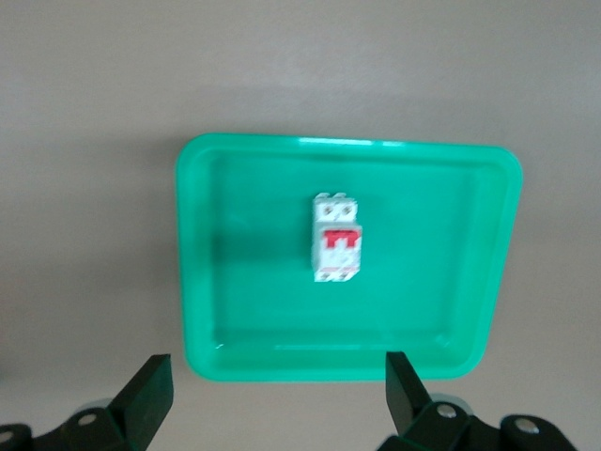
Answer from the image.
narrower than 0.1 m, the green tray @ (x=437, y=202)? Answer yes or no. no
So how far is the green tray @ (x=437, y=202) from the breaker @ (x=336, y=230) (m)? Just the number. 0.137
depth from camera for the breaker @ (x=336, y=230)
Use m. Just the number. 0.314
